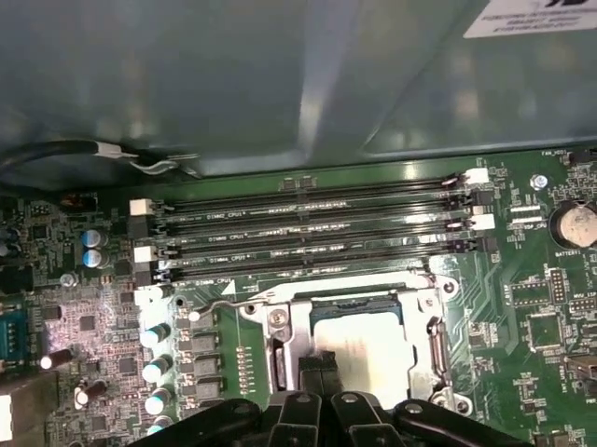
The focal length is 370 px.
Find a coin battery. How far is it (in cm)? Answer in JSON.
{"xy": [571, 223], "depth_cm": 17.5}
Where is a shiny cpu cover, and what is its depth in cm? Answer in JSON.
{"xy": [367, 349], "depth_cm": 16.5}
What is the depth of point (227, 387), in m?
0.169
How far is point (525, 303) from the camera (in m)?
0.177
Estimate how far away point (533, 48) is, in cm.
8.6
